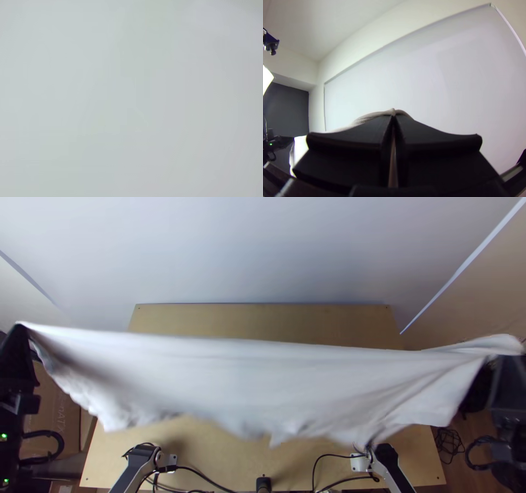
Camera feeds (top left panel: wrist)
Operator: How far apart, point to point, are the point at <58, 17> and the point at <30, 70>? (in inches)
Robot: about 5.4 inches
Operator: Guess how far the point at <215, 149> is from the lens. (in inches)
Robot: about 24.8 inches
Operator: Measure how far the point at <145, 19> and the point at <131, 112> are from each other. (in inches)
Robot: about 8.5 inches
Operator: How far into the scene is the point at <131, 112>, counting from the camera? (in inches)
Robot: about 25.7 inches
